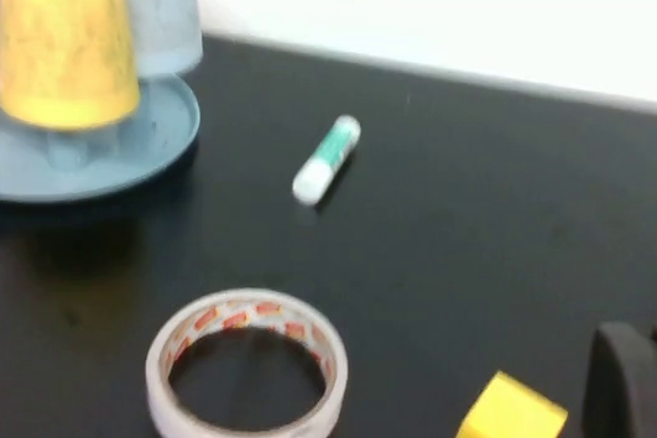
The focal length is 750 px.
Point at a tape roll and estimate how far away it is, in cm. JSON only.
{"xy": [231, 309], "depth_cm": 38.0}
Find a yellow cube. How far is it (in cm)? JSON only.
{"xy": [512, 422], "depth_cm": 32.0}
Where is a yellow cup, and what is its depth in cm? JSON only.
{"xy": [67, 56], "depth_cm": 39.0}
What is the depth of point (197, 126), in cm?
51.0
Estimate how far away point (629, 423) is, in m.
0.089
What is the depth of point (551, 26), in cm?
62.7
